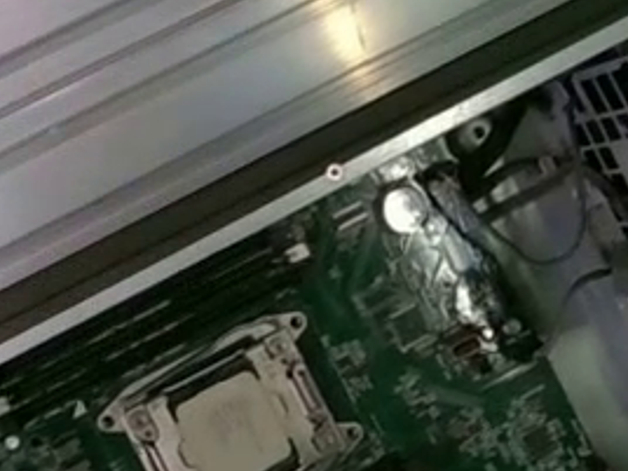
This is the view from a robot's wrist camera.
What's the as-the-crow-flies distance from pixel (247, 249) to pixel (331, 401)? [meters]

0.08 meters

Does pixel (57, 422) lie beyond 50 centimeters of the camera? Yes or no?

No

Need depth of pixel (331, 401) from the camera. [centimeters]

43 centimeters

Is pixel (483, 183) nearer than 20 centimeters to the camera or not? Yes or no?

No

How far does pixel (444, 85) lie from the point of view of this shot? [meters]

0.28 meters

